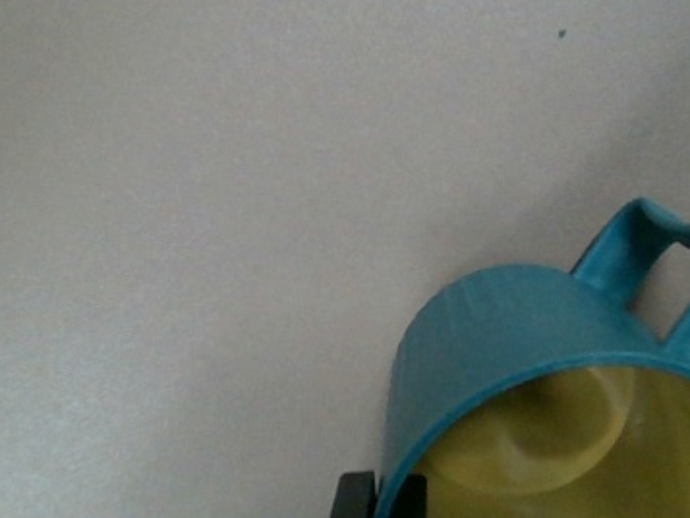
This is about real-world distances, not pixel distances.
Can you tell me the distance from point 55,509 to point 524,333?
17.9cm

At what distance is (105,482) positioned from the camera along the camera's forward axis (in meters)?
0.25

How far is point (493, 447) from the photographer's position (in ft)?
0.70

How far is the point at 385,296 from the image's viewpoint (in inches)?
8.91

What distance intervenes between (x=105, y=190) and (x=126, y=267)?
0.02 m

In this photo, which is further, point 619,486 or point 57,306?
point 57,306

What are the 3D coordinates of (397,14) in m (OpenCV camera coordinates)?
(0.015, -0.069, 0.210)

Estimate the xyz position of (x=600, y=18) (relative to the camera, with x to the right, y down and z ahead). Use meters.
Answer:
(0.072, -0.068, 0.202)

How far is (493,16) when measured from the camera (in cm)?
20.6

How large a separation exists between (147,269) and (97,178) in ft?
0.10

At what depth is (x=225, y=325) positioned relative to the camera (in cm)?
23.3

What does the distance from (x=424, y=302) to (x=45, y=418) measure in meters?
0.12

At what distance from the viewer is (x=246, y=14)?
8.49 inches

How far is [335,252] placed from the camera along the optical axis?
8.87 inches

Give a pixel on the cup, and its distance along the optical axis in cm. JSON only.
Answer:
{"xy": [603, 451], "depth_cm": 21.0}

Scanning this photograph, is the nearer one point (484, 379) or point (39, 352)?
point (484, 379)

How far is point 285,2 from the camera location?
214mm

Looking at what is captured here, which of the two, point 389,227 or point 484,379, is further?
point 389,227
